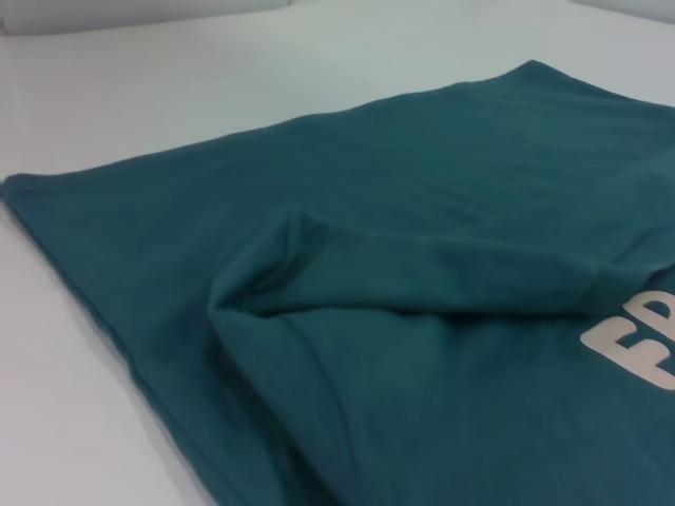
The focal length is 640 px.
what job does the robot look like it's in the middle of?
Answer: probably folding or spreading out fabric
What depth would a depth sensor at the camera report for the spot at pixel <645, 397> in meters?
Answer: 0.273 m
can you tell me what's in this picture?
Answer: a dark teal piece of fabric, likely a shirt, lies partly folded on a white surface, with some pale printed letters showing at the right edge.
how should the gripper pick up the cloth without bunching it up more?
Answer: pinch a single layer lightly at an edge or corner and lift it slowly.
